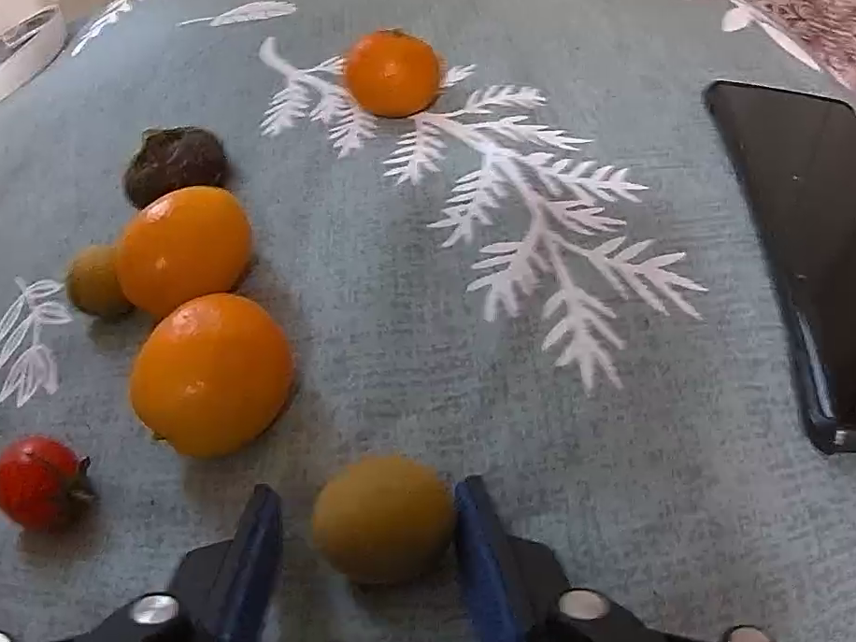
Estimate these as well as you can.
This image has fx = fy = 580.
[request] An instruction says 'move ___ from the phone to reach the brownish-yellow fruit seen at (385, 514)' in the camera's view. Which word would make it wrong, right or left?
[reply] Right.
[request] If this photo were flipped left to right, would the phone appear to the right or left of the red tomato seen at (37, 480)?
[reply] Left.
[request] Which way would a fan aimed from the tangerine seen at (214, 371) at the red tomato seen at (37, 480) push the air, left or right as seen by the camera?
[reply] Left.
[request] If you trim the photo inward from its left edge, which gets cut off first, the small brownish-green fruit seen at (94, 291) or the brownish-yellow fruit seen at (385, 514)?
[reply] The small brownish-green fruit.
